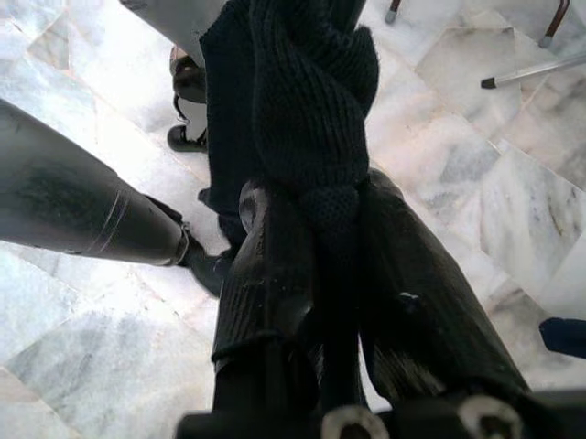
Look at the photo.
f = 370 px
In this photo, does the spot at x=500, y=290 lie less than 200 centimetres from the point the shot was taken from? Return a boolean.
true
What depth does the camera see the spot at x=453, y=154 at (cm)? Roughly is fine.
96 centimetres
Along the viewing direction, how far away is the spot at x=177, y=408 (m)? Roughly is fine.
0.80 metres
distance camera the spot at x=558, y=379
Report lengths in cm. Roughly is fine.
94 centimetres
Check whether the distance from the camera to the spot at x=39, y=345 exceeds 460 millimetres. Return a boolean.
true
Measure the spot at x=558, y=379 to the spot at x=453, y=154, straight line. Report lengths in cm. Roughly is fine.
65 centimetres
